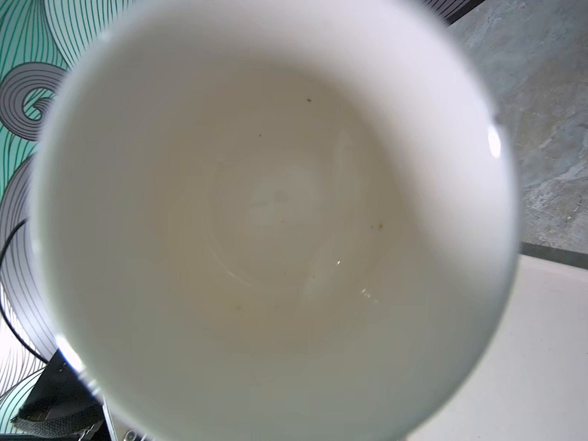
please estimate depth for pixel (38,52)
(A) 519 mm (B) 280 mm
-> A
How far is pixel (80,43) from me, looking through this camera?
(A) 1946 mm (B) 3707 mm (C) 1021 mm (D) 536 mm
-> D
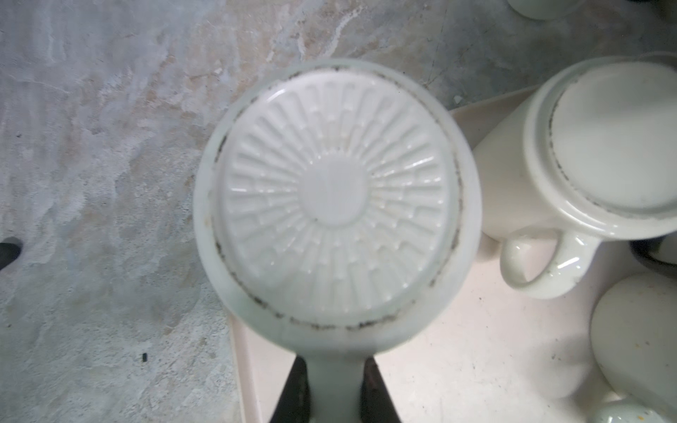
please estimate depth for pixel (562,229)
(A) 113 mm (B) 73 mm
-> A
How far is pixel (456,368) from me, looking through this camera?
(A) 305 mm (B) 171 mm (C) 54 mm (D) 96 mm
-> B
